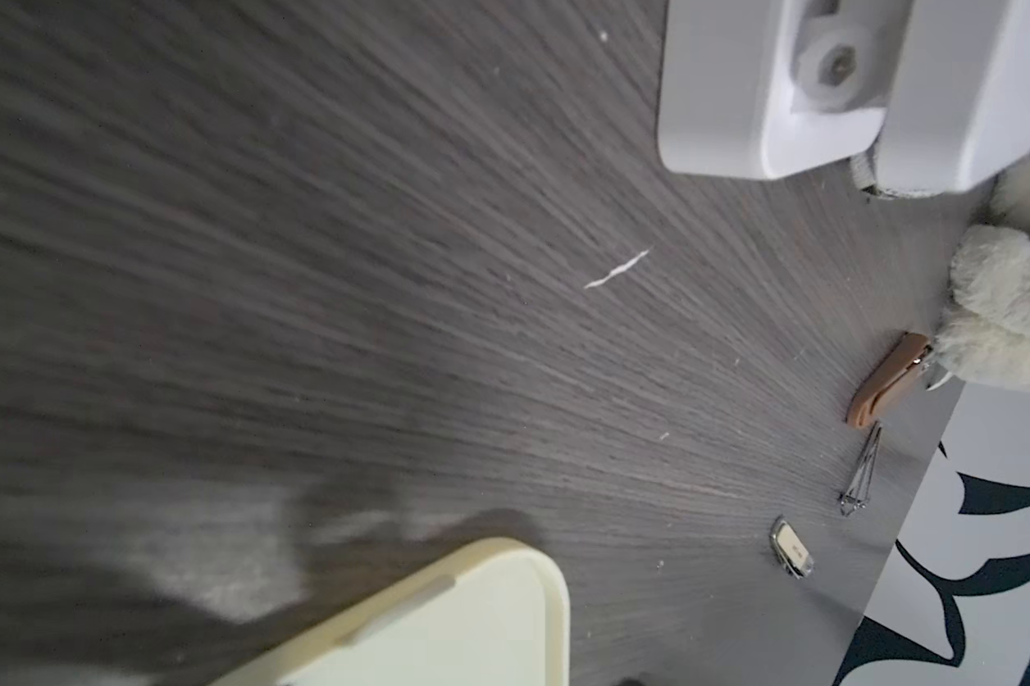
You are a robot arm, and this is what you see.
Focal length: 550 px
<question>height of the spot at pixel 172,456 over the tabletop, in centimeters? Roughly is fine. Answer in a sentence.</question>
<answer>Relative to the tabletop, the height of the spot at pixel 172,456 is 0 centimeters.</answer>
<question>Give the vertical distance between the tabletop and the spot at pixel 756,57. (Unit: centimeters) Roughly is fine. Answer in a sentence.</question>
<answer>Relative to the tabletop, the height of the spot at pixel 756,57 is 2 centimeters.</answer>
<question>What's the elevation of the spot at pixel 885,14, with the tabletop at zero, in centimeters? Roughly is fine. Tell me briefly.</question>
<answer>The spot at pixel 885,14 is 3 centimeters above the tabletop.</answer>
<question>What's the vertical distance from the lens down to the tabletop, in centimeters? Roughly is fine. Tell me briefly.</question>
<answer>The lens's height over the tabletop is 7 centimeters.</answer>
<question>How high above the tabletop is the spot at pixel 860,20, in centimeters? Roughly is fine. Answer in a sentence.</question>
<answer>Relative to the tabletop, the height of the spot at pixel 860,20 is 3 centimeters.</answer>
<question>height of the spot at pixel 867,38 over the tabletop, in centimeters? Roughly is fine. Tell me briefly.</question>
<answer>The spot at pixel 867,38 is 3 centimeters above the tabletop.</answer>
